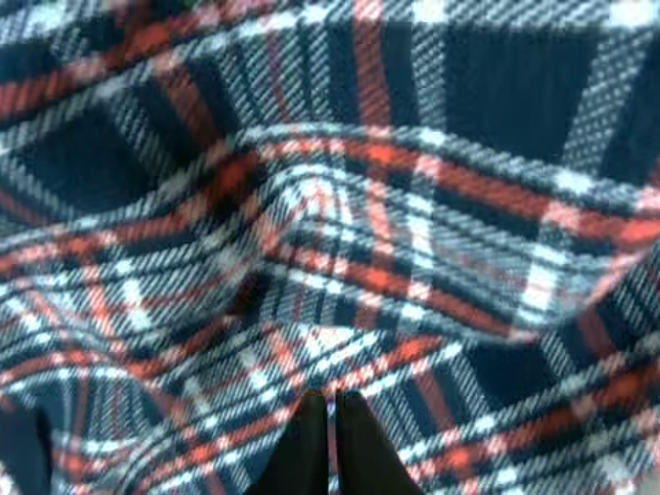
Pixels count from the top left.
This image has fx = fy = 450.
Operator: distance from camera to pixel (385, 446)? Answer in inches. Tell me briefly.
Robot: Pixel (385, 446) is at a depth of 2.7 inches.
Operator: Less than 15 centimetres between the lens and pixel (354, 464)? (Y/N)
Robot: Y.
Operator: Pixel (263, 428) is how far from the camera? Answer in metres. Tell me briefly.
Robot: Pixel (263, 428) is at a depth of 0.151 metres.
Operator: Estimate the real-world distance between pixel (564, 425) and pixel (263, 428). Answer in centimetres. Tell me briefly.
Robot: From pixel (564, 425) to pixel (263, 428) it is 9.4 centimetres.
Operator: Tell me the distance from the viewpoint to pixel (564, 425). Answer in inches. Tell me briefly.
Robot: From the lens, pixel (564, 425) is about 4.9 inches away.
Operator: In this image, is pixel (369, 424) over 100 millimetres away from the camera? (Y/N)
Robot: N.
